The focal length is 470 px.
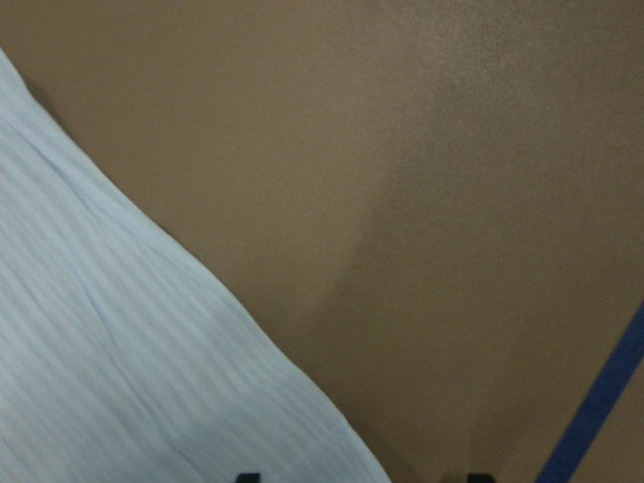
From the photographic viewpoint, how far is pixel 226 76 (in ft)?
0.521

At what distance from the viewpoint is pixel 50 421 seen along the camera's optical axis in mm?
155

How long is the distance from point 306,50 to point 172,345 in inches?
4.32

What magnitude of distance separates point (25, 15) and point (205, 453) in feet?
0.531

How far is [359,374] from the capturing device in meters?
0.157

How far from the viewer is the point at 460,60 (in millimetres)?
159

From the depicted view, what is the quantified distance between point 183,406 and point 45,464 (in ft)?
0.165

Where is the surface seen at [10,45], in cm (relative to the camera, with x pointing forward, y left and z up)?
(15.9, 10.8, 6.7)

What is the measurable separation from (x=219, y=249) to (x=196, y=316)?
0.024 m

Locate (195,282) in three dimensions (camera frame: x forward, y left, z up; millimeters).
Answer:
(157, 43, -14)

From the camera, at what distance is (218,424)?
155 millimetres

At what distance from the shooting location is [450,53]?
0.159 meters

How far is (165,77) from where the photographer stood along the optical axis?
0.159 meters

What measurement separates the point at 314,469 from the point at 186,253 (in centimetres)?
8.4

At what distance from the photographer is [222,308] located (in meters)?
0.157

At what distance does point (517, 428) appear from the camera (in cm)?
15.6

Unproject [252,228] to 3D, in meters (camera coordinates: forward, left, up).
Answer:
(0.158, 0.024, 0.004)
